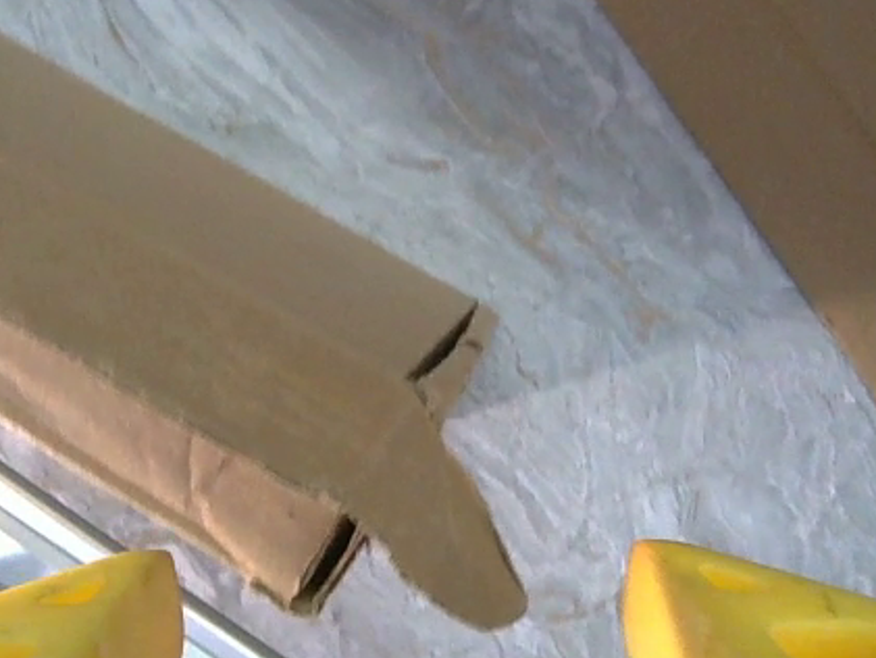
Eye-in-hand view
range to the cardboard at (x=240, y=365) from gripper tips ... 6 cm
